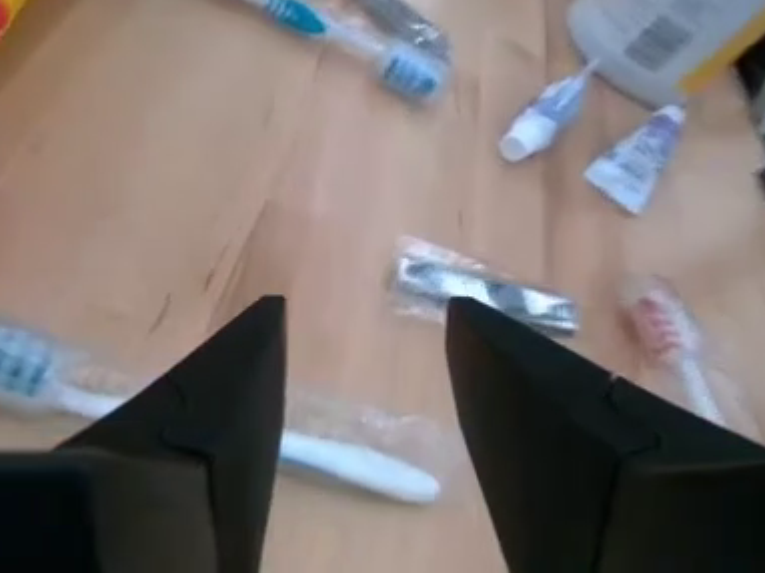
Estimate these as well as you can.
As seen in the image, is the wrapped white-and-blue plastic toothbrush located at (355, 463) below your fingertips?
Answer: yes
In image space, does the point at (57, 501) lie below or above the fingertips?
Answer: below
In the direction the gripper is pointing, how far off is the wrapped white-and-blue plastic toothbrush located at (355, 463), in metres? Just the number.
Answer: 0.072
